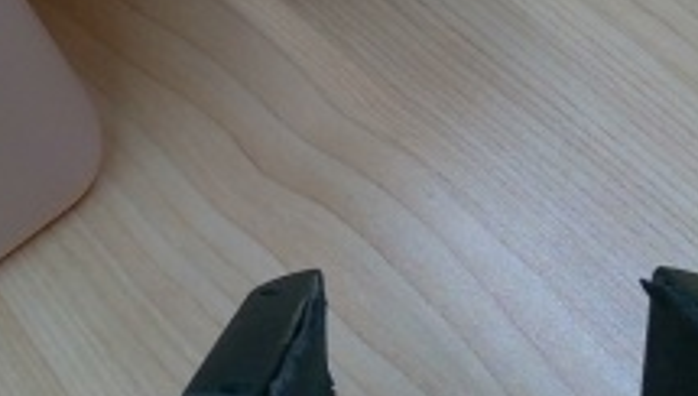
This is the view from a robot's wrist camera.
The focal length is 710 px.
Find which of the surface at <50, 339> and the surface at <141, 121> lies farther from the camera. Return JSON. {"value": "surface at <141, 121>"}
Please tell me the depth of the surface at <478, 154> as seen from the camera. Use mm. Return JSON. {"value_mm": 189}
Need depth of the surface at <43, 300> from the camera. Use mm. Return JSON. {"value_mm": 179}
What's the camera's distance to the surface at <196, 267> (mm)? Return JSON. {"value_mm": 180}
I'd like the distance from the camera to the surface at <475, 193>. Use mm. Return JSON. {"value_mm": 184}
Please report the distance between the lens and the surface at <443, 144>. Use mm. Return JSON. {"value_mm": 192}
